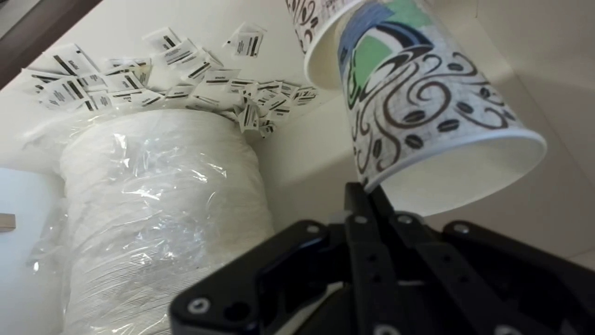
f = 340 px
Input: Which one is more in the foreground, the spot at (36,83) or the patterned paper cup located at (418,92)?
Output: Comparing the spot at (36,83) with the patterned paper cup located at (418,92), the nearer to the camera is the patterned paper cup located at (418,92).
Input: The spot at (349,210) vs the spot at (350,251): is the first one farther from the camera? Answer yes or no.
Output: Yes
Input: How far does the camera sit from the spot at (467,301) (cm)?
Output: The depth of the spot at (467,301) is 7.9 cm.
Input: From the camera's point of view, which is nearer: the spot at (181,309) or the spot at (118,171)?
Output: Between the spot at (181,309) and the spot at (118,171), the lens is nearest to the spot at (181,309).
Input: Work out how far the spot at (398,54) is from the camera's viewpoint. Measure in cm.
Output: Relative to the camera, the spot at (398,54) sits at a depth of 16.5 cm.
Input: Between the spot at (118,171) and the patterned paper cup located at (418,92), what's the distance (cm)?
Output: distance from the spot at (118,171) to the patterned paper cup located at (418,92) is roughly 29.8 cm
